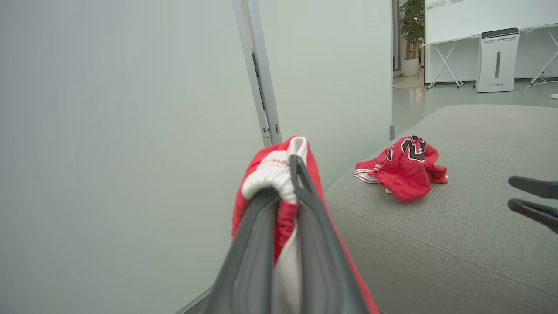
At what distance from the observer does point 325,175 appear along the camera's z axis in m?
0.978

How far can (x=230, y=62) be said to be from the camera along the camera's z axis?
60.5 centimetres

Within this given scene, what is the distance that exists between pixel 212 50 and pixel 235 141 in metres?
0.258

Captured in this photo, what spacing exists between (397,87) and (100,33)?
4.490 meters

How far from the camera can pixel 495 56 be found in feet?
7.907

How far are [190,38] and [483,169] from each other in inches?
30.78

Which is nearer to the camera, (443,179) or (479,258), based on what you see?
(479,258)

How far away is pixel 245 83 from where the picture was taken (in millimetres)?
646

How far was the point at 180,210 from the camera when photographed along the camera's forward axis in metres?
0.571

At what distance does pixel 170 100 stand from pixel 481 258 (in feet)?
2.269

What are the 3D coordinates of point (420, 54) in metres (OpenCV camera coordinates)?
(2.683, -1.848, 4.001)

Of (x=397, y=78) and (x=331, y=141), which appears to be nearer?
(x=331, y=141)

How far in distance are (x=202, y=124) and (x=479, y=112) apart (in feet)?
3.575

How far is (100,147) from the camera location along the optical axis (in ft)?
1.438

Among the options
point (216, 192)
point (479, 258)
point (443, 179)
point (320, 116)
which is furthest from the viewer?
point (320, 116)

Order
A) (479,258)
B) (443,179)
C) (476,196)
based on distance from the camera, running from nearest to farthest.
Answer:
(479,258) < (476,196) < (443,179)

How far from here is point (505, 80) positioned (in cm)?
245.4

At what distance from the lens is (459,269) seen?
1.117 feet

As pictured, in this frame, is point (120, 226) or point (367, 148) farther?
point (367, 148)

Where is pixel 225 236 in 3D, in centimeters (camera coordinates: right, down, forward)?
(-17.3, 27.2, 67.5)

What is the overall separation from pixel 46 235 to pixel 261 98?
617mm

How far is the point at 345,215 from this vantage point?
1.693 ft

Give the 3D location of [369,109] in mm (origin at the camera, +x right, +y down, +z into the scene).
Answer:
(483, -226, 1147)
